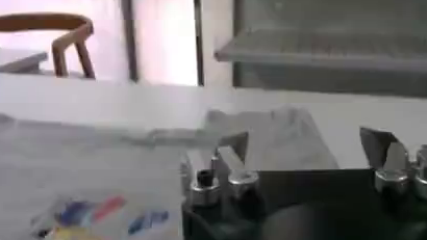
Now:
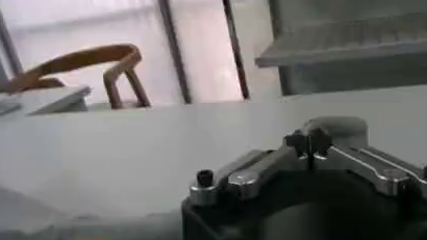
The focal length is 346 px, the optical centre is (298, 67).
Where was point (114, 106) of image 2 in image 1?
[59, 74]
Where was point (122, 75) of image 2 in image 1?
[72, 46]
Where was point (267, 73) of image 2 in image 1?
[221, 66]
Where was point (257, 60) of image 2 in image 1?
[217, 54]
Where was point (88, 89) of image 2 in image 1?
[44, 56]
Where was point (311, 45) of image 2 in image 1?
[268, 47]
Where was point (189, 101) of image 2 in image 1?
[136, 79]
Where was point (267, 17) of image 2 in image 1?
[229, 14]
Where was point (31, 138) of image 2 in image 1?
out of view
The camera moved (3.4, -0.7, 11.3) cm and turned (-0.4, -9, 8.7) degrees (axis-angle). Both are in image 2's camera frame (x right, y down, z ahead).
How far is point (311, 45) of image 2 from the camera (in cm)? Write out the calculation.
Same point in image 1: (268, 47)
Lens distortion: small
With the camera's turn undone = (268, 47) rotated by (0.4, 9, -8.7) degrees = (319, 45)
Shift in x = 319 - 311 = 8 px, too small to triangulate
Depth: about 122.7 cm
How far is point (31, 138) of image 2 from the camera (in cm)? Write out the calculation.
Same point in image 1: out of view, so can't triangulate
Depth: about 63.1 cm
